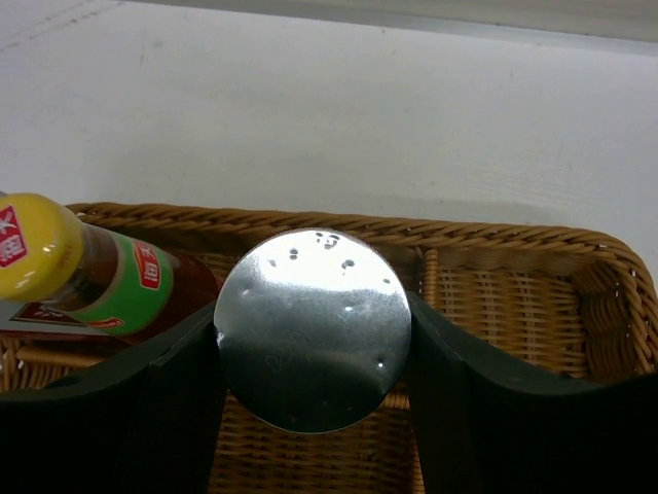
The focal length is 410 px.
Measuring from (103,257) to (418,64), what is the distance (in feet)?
1.014

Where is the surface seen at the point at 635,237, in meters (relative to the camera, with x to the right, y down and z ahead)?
(0.222, -0.010, 0.291)

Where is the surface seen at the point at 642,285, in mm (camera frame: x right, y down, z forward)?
(175, 20, 225)

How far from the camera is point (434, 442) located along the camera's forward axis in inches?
3.95

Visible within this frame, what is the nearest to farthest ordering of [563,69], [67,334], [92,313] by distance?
1. [92,313]
2. [67,334]
3. [563,69]

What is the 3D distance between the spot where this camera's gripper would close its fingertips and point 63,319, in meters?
0.133

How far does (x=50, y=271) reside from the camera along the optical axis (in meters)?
0.118

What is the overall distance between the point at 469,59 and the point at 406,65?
54 mm

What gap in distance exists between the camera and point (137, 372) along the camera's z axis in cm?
7.9

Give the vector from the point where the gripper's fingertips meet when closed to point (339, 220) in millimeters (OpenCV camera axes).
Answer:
(11, -38, 104)

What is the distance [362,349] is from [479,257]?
0.174m

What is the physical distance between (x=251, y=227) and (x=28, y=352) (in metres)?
0.161

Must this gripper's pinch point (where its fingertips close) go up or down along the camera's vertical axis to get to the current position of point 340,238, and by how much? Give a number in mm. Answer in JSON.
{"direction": "up", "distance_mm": 23}

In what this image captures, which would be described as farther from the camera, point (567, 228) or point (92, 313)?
point (567, 228)

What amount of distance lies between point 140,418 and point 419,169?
0.286 m

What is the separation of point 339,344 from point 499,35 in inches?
13.84

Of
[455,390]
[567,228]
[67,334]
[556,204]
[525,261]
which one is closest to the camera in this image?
[455,390]

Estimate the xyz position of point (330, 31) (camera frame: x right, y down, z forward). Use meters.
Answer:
(0.000, -0.202, 0.370)

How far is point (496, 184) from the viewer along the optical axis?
1.026ft

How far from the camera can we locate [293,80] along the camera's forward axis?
1.178 ft

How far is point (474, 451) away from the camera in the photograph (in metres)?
0.071

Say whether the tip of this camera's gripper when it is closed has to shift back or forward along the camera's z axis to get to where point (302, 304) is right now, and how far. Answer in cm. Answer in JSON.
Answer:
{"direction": "back", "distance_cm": 3.7}

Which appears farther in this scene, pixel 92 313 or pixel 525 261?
pixel 525 261

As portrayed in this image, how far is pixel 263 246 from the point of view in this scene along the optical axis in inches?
4.58

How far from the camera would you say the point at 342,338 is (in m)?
0.111

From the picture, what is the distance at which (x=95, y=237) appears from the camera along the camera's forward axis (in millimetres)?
137

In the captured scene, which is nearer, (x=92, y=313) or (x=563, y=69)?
(x=92, y=313)
